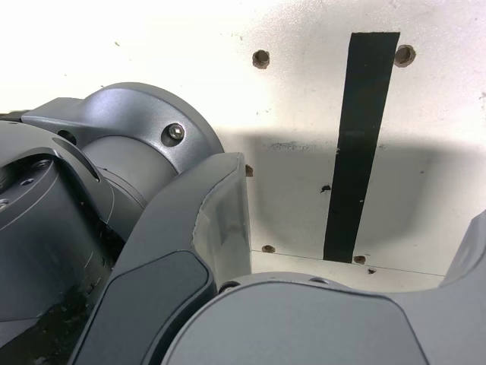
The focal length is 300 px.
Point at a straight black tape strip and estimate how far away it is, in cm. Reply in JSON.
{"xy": [362, 137], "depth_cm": 15.7}
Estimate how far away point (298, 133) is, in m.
0.16
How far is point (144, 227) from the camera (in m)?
0.08
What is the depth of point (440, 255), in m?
0.19
